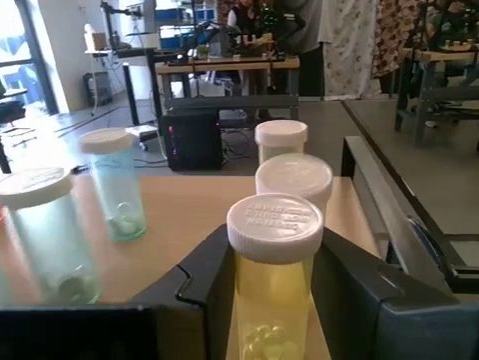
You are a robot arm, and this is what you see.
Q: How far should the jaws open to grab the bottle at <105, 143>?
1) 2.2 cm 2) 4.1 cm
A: 1
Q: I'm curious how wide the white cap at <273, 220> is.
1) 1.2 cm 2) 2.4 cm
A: 2
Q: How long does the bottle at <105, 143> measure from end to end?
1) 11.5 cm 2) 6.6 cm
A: 2
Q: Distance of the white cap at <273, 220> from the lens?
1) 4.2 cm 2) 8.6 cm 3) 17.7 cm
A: 2
